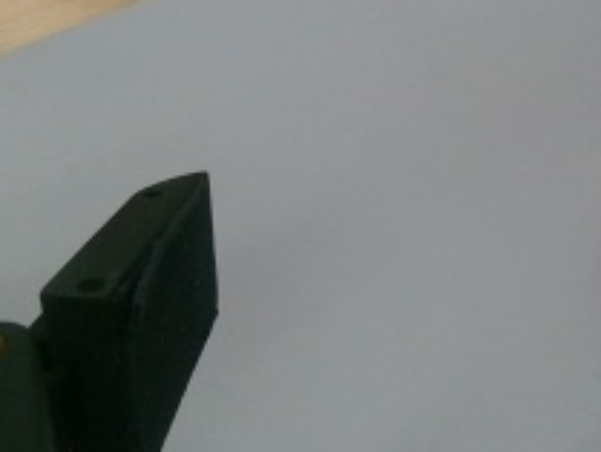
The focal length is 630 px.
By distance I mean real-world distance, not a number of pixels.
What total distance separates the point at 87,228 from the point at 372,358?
0.134 m

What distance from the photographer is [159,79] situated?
1.079 ft

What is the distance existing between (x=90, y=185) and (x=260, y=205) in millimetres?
77

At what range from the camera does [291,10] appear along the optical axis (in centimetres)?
36.9

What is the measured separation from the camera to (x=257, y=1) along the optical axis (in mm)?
370

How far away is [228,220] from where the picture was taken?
286 mm

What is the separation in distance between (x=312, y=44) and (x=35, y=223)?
0.175 meters

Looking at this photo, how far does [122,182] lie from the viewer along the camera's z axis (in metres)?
0.293

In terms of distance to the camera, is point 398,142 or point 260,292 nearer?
point 260,292

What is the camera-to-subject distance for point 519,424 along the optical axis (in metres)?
0.244

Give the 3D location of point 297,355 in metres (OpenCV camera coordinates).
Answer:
(-0.001, 0.052, 0.254)

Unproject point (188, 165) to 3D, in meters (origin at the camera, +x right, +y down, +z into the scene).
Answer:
(-0.052, -0.029, 0.301)

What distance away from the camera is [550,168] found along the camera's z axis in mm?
320

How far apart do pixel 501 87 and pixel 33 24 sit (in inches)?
10.82

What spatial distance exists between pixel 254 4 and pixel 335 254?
17.4 centimetres

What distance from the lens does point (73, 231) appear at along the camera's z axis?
0.908 feet

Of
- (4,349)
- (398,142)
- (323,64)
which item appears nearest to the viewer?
(4,349)

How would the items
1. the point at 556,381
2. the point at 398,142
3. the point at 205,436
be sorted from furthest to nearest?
1. the point at 398,142
2. the point at 556,381
3. the point at 205,436

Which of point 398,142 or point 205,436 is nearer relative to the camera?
point 205,436

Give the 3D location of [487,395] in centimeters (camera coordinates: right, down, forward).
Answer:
(7.6, 6.9, 25.0)

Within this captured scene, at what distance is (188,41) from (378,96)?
10.8 centimetres

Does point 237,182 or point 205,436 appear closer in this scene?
point 205,436

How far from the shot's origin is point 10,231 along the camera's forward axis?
0.275 metres
